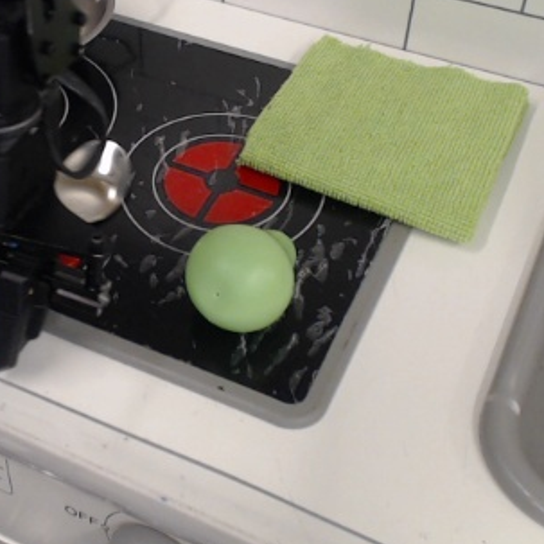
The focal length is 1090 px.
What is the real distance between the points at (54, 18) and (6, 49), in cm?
2.0
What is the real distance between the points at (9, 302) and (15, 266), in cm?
1.4
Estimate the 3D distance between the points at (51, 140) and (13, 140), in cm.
3.3
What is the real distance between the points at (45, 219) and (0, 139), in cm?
4.2
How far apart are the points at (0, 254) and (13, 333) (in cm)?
2.9
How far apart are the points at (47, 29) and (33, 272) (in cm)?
9.0
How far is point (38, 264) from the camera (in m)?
0.39
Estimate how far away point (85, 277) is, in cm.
39.0
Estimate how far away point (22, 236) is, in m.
0.38
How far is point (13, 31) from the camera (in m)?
0.34
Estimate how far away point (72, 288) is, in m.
0.39
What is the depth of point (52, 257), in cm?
40.3
